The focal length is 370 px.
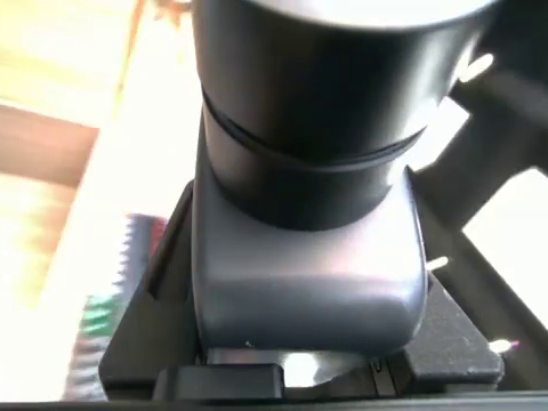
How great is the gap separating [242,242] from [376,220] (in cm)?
2.6

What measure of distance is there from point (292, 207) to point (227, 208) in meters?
0.013

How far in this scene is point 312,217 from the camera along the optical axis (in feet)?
0.213

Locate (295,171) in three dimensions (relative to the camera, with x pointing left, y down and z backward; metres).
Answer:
(-0.003, -0.005, -0.057)

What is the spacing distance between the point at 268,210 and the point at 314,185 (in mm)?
10

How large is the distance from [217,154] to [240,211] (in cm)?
1.2

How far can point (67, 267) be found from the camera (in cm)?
36.2

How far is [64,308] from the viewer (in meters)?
0.334

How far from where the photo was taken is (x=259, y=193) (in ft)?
0.204

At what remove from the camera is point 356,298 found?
0.067 m

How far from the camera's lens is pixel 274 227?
0.068m

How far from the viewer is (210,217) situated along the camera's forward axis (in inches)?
2.68

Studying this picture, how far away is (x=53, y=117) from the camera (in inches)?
23.36

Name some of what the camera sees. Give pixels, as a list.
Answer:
- bottle (307, 275)

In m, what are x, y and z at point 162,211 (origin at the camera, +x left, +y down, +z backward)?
(0.237, 0.013, -0.773)
